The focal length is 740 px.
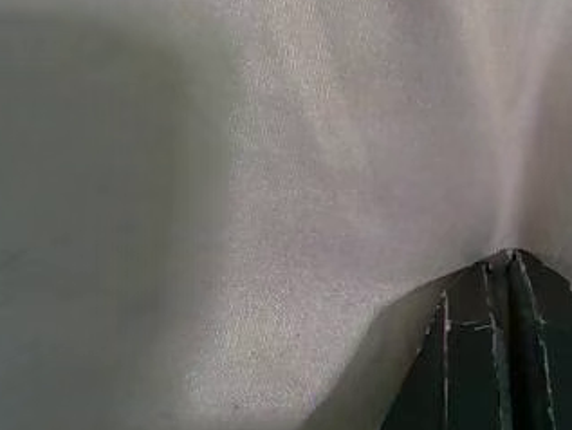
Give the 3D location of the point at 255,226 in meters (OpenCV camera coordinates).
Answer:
(-0.003, 0.001, 0.089)

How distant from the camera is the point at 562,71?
8.6 centimetres

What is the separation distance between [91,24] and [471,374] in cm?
5.3

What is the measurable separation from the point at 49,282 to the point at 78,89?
0.87 inches

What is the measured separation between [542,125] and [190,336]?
5.1 cm

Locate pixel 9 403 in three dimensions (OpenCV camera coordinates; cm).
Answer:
(-3.1, 2.2, 9.1)

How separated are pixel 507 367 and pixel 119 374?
4.6 centimetres

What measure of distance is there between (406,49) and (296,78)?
0.013m

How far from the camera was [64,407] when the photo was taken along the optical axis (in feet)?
0.303

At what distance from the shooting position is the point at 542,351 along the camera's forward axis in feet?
0.248

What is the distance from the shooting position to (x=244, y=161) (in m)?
0.084

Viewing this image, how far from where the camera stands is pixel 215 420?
9.5 centimetres

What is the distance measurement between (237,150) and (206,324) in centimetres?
2.2

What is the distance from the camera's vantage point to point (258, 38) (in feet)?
0.267

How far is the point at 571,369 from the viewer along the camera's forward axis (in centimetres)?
7.3

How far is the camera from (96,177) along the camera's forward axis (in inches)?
3.31

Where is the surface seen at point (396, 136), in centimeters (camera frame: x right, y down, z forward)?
(1.3, -1.0, 8.8)

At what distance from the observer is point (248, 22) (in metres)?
0.080
